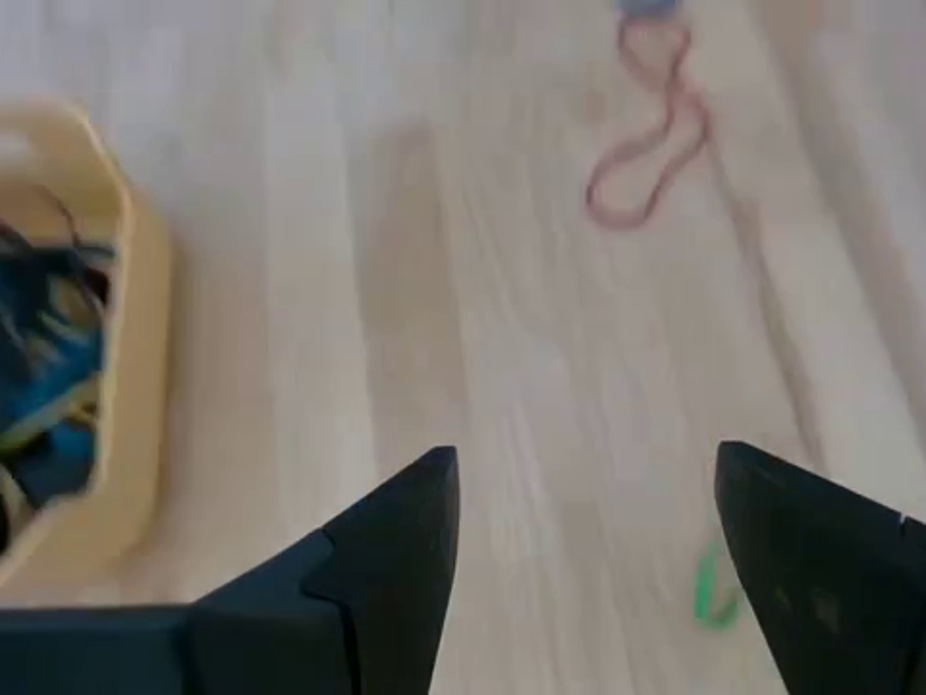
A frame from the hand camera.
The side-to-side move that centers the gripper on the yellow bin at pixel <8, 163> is 25.1 cm to the left.
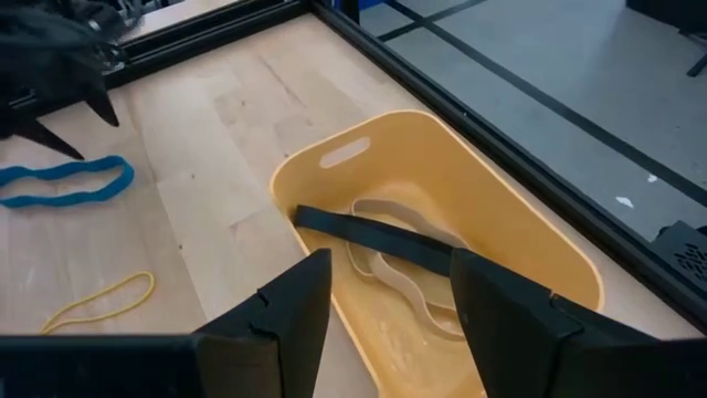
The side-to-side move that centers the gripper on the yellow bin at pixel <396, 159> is 2.5 cm to the right.
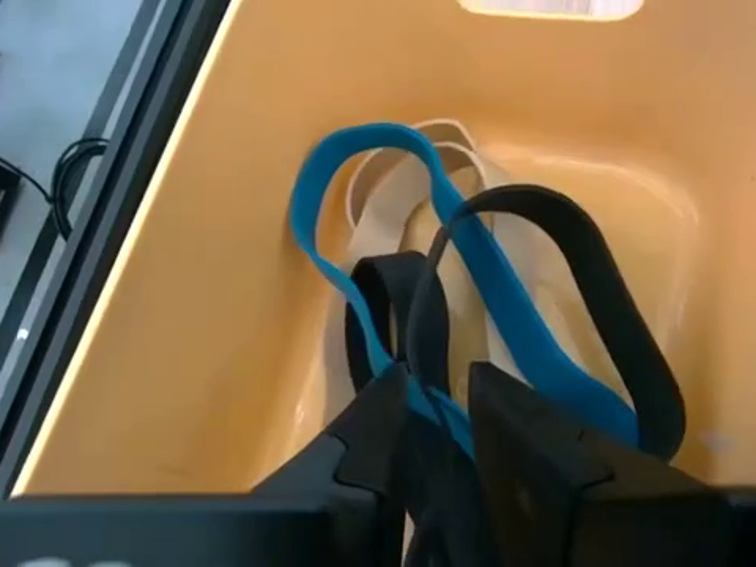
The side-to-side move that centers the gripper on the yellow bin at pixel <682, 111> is 7.2 cm to the right.
